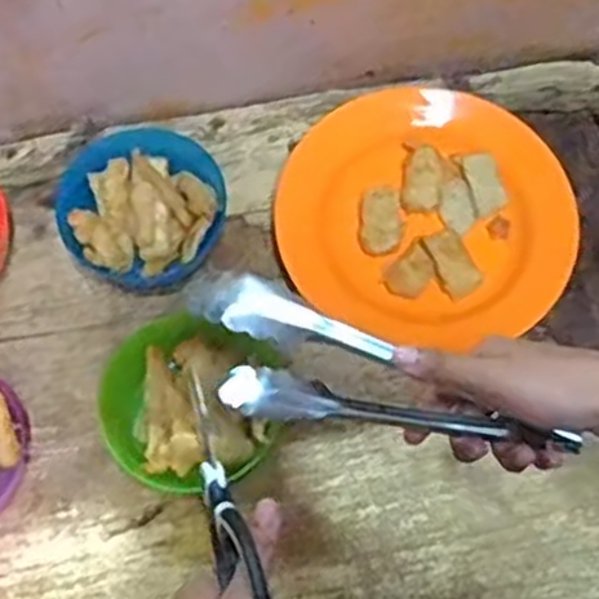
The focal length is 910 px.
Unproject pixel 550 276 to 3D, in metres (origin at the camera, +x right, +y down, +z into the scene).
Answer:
(0.180, -0.016, 0.645)

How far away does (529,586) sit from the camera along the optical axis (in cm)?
58.1

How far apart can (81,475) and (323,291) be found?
0.20 metres

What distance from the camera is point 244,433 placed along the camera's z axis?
0.60m

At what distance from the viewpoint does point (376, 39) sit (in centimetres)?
68.3

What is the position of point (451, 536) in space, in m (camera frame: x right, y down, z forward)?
(0.100, 0.156, 0.595)

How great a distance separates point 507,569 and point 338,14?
40.1cm

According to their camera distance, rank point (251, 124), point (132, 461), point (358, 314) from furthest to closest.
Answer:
point (251, 124), point (358, 314), point (132, 461)

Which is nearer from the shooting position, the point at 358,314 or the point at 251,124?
the point at 358,314

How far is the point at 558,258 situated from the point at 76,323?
1.139 feet

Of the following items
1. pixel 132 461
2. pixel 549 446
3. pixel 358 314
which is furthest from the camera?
pixel 358 314

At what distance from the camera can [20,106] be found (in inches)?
26.58

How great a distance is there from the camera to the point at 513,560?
0.59m

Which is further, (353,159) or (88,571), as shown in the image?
(353,159)

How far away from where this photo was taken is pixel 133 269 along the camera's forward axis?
2.139 ft

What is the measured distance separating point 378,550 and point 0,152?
406 mm

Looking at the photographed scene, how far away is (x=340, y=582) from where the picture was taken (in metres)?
0.58

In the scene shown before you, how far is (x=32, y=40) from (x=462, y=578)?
1.491 ft

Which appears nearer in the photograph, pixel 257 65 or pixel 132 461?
pixel 132 461

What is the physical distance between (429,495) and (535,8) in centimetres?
36.9

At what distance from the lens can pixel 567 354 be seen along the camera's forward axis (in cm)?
44.6

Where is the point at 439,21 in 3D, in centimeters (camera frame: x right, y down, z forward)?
(10.6, -21.0, 68.0)

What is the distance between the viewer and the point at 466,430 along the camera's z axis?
49.3cm
